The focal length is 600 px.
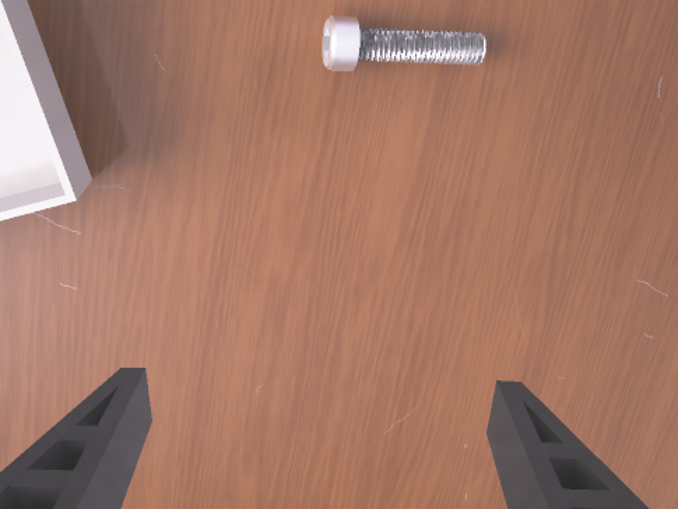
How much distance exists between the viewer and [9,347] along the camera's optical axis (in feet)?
0.752

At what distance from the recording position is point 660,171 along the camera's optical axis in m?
0.274

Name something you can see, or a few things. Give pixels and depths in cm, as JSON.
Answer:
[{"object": "bolt", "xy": [396, 45], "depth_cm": 21.3}]

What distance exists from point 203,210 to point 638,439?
25.5 cm

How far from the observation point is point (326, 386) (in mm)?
268

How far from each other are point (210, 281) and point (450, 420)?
5.28 inches

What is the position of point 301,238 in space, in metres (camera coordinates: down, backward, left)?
(-0.007, -0.243, 0.015)

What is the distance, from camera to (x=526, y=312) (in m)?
0.280

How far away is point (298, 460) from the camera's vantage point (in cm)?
27.7

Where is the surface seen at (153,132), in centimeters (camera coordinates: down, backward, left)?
(-4.5, -21.7, 6.8)

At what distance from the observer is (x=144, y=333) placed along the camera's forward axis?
0.240 meters

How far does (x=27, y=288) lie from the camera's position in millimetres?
224

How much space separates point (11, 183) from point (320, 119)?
0.114m

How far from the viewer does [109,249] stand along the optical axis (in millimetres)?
227
